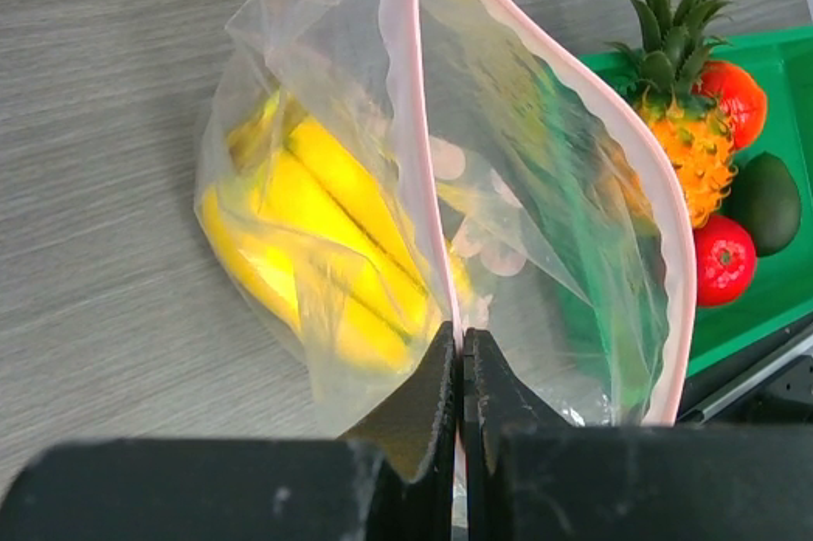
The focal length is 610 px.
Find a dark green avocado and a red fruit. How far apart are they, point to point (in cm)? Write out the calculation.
Dark green avocado: at (762, 203), depth ~ 52.4 cm
Red fruit: at (723, 247), depth ~ 46.8 cm
Difference in the image plane ~ 6.9 cm
Depth difference = 52.4 - 46.8 = 5.6 cm
Straight-line distance = sqrt(difference in the image plane**2 + depth difference**2) = sqrt(6.9**2 + 5.6**2) = 8.9 cm
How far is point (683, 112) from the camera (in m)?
0.408
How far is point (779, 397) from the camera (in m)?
0.575
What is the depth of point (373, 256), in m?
0.350
